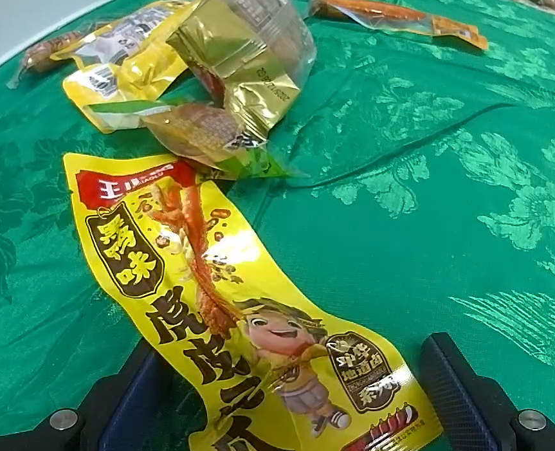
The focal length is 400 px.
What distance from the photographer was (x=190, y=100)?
229 mm

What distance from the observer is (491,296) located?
129 millimetres

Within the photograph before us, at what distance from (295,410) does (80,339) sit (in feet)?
0.262

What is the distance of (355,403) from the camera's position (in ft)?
0.344

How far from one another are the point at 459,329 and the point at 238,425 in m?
0.079

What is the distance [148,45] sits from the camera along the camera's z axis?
0.796 ft

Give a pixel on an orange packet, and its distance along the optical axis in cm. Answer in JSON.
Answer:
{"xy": [394, 15], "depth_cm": 31.0}

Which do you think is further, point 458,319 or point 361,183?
point 361,183

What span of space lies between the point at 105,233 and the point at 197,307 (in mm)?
53

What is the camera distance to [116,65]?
243 millimetres

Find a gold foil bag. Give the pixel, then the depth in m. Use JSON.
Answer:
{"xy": [246, 54], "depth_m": 0.177}

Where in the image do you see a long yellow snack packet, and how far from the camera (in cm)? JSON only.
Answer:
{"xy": [246, 343], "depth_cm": 10.9}

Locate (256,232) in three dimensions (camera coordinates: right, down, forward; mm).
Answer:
(-8, 3, 156)

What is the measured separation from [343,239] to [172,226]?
0.065 m

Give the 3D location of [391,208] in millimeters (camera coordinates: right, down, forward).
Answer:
(48, -7, 161)

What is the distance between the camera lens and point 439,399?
0.313 ft

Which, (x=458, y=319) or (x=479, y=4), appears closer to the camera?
(x=458, y=319)

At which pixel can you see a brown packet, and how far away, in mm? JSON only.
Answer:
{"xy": [201, 128], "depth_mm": 164}

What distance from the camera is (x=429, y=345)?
107 millimetres

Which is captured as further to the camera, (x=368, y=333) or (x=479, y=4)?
(x=479, y=4)

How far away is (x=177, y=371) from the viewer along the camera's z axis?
4.57 inches
